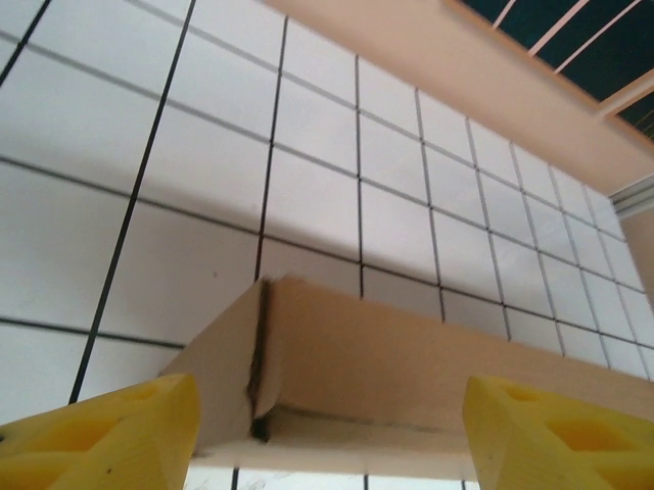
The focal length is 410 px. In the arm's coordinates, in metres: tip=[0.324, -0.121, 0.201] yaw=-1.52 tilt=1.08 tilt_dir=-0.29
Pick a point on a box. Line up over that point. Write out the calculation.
Box: pixel (321, 380)
Going straight down, the gripper lands at: (279, 408)
Gap right in the image ≈ 0.012 m
Gap up in the image ≈ 0.009 m
Image right, in the arm's axes = (cos(yaw), sin(yaw)) = (cos(-1.52), sin(-1.52)) = (0.051, -0.999)
Image up, in the arm's axes = (-sin(yaw), cos(yaw)) = (0.999, 0.051)
Move = gap right × image right + gap up × image up = 0.012 × (0.051, -0.999) + 0.009 × (0.999, 0.051) = (0.010, -0.012) m
Goal = tip + move = (0.324, -0.121) + (0.010, -0.012) = (0.334, -0.133) m
Length of the move = √(0.010² + (-0.012)²) = 0.016 m
Lined up to begin with (within 0.02 m)? 0.016 < 0.02, so yes
